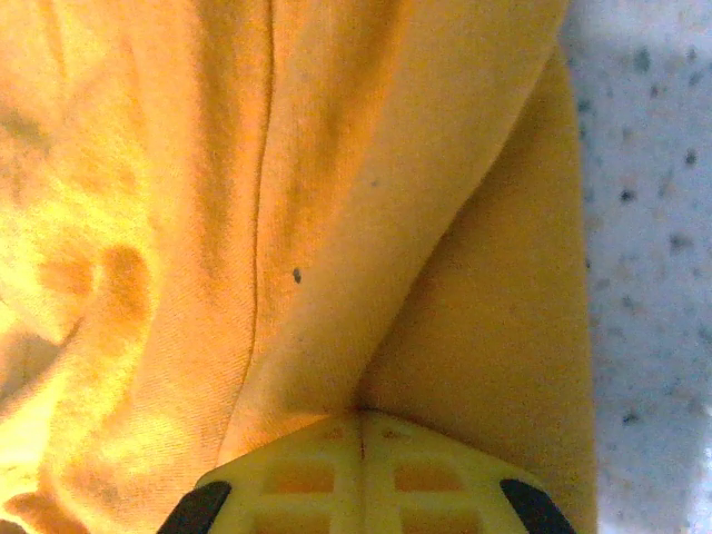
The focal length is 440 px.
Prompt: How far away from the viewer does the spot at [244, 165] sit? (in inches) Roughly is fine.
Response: Roughly 4 in.

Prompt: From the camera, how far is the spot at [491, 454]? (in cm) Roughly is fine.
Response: It's roughly 8 cm from the lens.

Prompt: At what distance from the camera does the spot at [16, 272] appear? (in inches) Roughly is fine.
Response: Somewhere near 5 in.

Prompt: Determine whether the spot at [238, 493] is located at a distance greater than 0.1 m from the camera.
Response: No.

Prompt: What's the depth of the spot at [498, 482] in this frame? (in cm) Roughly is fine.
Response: Maybe 6 cm.

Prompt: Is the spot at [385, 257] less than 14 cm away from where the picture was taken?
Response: Yes.

